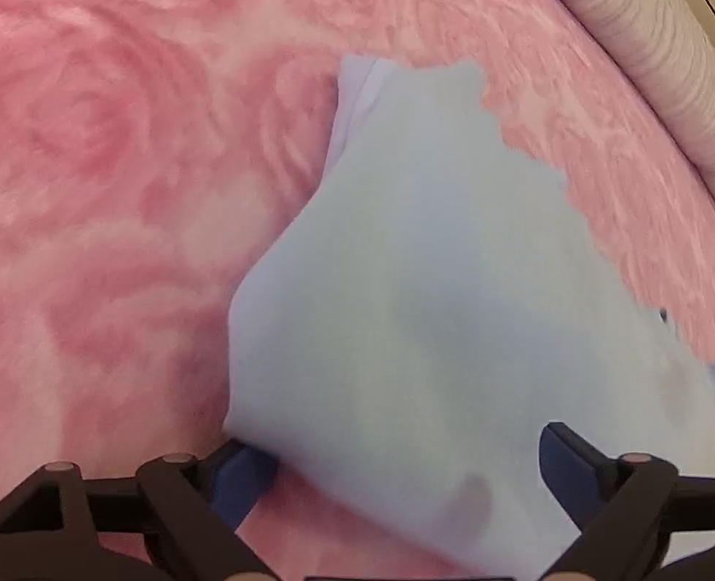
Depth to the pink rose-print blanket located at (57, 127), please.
Close to 144 millimetres.

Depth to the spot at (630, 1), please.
Close to 636 millimetres.

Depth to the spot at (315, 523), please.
Close to 146 millimetres.

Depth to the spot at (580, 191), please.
Close to 408 millimetres.

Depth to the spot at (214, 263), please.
Close to 166 millimetres.

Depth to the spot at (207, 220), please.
Close to 170 millimetres.

